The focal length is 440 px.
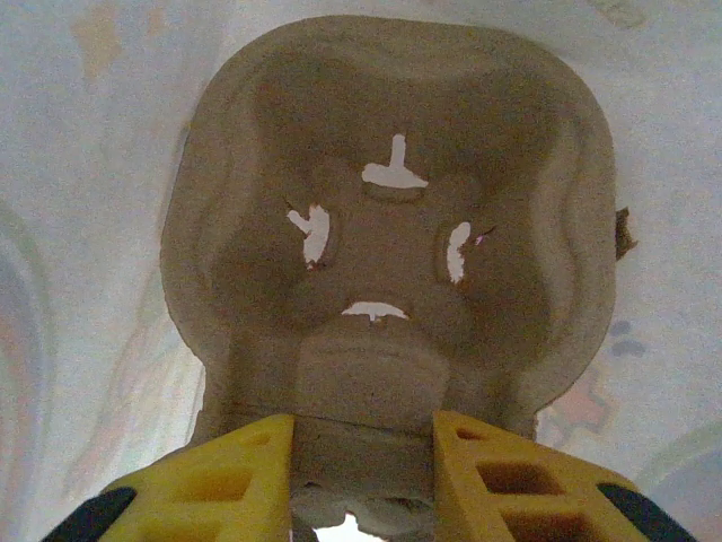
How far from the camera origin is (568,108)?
11.1cm

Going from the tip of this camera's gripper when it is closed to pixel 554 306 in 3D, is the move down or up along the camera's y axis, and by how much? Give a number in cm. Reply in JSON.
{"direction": "up", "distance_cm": 2.7}

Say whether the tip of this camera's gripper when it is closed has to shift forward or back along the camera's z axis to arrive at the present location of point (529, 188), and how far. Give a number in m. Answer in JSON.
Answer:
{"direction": "forward", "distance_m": 0.021}

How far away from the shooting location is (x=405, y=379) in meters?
0.09

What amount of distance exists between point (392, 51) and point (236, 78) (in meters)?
0.04

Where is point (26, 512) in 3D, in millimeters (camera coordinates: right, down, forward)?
(-173, 126, 232)

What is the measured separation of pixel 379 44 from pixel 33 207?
17.9cm

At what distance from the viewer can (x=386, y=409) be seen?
0.09 metres

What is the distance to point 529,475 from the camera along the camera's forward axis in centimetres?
7.0

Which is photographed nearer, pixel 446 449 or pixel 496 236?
pixel 446 449

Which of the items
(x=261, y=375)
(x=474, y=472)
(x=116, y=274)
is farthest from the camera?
(x=116, y=274)

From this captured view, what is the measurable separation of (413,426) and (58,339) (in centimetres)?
20.0

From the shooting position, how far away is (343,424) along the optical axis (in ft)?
0.29

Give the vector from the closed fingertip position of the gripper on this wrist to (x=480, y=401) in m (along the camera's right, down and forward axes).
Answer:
(0.025, -0.007, 0.003)

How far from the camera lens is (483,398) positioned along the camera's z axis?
9.6cm

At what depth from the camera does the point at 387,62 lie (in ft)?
0.39

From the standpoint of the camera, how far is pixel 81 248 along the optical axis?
0.21 metres

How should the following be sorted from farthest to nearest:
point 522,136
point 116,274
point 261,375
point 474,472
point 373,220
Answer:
1. point 116,274
2. point 373,220
3. point 522,136
4. point 261,375
5. point 474,472

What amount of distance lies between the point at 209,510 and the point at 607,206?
0.10 meters

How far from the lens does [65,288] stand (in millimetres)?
210

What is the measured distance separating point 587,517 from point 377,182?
0.354 feet

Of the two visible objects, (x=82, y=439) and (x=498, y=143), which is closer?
(x=498, y=143)

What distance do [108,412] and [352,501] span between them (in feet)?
0.60

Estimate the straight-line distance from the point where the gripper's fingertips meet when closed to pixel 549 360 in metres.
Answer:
0.04

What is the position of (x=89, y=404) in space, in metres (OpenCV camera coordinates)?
(-0.134, 0.066, 0.220)

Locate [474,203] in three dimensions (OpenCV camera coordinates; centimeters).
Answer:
(3.8, -2.2, 14.0)

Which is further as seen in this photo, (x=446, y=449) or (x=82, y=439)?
(x=82, y=439)
